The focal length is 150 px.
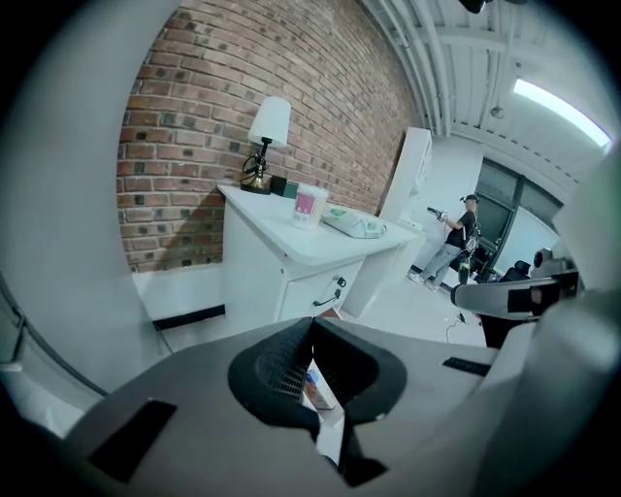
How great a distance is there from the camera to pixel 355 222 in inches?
12.50

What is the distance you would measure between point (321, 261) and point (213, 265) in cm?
75.9

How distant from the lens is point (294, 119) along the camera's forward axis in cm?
64.0

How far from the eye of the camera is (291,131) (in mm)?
668

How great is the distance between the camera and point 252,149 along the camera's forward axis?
595 millimetres

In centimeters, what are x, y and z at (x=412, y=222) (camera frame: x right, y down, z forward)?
(128.8, -31.2, 166.5)

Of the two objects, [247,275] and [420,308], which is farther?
[420,308]

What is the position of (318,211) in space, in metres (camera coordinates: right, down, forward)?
(0.011, -0.066, 0.265)

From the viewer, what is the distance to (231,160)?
1.827ft

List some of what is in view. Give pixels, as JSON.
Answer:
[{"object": "small box", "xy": [315, 387]}]

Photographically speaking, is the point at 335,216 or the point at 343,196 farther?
the point at 343,196

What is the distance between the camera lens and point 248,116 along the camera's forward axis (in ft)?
1.640

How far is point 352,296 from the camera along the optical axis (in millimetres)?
1186

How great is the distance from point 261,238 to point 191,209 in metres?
0.500

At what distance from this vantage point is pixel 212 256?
2.278 ft

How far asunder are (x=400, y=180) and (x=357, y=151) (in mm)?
933

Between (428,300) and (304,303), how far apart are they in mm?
2303

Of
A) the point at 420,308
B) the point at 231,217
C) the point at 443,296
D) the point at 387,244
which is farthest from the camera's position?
the point at 443,296
